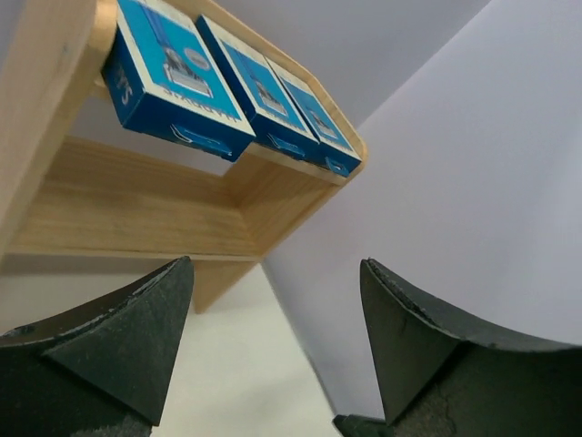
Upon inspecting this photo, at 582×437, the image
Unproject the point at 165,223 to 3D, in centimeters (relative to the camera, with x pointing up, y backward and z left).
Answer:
(-0.1, -53.6, 18.6)

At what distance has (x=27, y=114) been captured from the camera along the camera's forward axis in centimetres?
31.7

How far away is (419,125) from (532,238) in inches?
13.22

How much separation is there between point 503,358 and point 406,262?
0.80 metres

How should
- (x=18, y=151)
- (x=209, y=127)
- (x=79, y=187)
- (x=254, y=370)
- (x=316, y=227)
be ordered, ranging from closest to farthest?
(x=209, y=127) < (x=18, y=151) < (x=79, y=187) < (x=254, y=370) < (x=316, y=227)

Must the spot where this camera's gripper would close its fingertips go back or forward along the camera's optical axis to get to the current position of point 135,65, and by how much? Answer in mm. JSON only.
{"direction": "forward", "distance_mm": 98}

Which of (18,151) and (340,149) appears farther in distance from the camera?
(340,149)

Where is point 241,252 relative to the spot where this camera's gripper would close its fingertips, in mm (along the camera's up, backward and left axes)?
(-35, -472, 78)

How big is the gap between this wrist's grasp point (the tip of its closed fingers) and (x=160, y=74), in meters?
0.20

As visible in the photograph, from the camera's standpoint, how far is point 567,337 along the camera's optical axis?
62.1 cm

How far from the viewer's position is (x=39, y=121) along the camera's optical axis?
0.29m

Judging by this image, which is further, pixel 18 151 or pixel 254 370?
pixel 254 370

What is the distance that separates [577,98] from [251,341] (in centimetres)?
79.9

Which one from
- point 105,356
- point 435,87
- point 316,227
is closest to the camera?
point 105,356

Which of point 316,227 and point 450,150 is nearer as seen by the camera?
point 450,150

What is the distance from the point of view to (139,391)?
97mm

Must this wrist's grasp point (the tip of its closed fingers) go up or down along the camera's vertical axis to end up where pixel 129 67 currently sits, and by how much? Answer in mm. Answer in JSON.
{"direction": "up", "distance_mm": 126}

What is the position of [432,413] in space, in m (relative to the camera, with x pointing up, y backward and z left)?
(-0.042, -0.078, -0.032)

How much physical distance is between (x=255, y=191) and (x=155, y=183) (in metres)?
0.18

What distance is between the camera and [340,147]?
49.7cm

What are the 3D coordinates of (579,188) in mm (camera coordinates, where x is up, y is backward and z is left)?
(60, -628, -516)

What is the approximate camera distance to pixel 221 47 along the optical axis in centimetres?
40.9

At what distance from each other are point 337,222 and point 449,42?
487mm

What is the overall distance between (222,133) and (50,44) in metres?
0.16

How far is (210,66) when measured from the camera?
347 mm

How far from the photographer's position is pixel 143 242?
484 mm

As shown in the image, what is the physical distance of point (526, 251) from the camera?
669 millimetres
